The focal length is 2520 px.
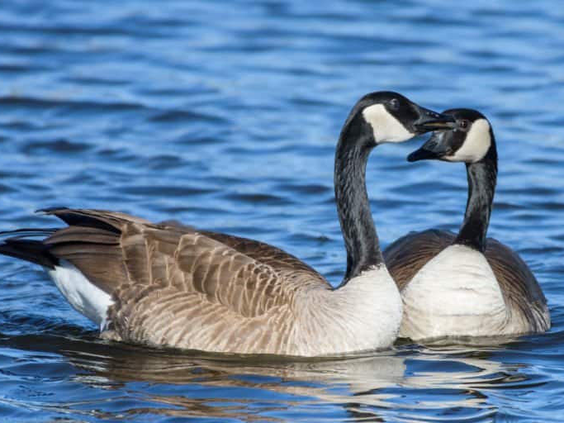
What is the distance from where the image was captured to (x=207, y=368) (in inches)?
732

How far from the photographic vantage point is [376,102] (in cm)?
1887

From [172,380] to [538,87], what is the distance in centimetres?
1933

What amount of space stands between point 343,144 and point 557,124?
49.3 feet

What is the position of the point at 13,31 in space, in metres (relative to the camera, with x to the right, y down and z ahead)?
(-4.41, -2.95, 41.46)

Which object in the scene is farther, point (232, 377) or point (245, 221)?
point (245, 221)

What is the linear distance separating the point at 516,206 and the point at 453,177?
248 cm

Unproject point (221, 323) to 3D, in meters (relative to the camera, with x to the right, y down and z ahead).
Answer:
(-0.45, 0.84, 18.92)

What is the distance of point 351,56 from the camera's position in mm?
39339

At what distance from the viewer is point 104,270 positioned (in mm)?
19475

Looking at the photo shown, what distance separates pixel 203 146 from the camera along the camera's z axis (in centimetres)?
3216

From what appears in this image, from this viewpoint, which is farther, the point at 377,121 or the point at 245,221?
the point at 245,221

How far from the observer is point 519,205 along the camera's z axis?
28.6 metres

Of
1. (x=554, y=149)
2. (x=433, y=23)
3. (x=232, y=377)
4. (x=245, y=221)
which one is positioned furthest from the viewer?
(x=433, y=23)

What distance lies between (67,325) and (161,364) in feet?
8.96

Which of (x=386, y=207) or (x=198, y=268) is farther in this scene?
(x=386, y=207)

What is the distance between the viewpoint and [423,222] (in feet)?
90.7

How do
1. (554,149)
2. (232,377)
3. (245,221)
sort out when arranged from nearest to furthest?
1. (232,377)
2. (245,221)
3. (554,149)

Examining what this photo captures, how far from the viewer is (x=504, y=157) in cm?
3146

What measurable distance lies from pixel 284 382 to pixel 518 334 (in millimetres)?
3398

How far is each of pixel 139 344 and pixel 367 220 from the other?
2018 millimetres

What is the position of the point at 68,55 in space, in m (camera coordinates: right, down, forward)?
(-3.31, -2.41, 39.05)

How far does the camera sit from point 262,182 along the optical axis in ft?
97.4
